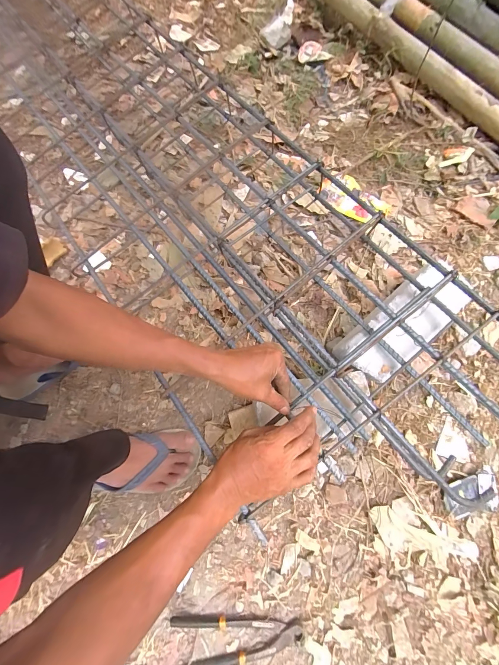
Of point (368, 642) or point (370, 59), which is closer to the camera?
point (368, 642)

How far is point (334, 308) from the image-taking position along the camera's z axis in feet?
2.128

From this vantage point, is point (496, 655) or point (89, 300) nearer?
point (89, 300)

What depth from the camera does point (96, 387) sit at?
2.071 feet

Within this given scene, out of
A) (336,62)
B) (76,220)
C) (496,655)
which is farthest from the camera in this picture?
(336,62)

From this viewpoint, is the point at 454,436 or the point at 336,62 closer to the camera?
the point at 454,436

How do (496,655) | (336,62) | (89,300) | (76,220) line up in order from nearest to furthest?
(89,300) < (496,655) < (76,220) < (336,62)

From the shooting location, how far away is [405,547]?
537mm

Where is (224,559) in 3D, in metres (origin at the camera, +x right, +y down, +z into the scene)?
(-0.046, 0.403, 0.544)

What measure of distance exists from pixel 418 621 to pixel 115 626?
1.723ft

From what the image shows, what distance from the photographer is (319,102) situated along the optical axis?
2.692 feet

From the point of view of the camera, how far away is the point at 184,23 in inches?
34.56

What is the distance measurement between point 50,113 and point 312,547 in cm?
127.4

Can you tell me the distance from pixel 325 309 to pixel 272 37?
83.1cm

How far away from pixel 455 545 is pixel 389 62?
3.736ft

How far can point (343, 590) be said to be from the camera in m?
0.530

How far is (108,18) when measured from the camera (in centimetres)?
88.4

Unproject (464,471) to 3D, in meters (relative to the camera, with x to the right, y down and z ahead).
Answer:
(0.399, 0.256, 0.561)

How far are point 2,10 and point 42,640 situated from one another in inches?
54.25

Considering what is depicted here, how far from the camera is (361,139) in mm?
774

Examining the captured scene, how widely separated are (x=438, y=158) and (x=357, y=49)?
42.8 centimetres

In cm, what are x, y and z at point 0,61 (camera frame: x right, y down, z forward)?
(-74.7, -81.4, 83.6)

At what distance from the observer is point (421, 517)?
546 millimetres
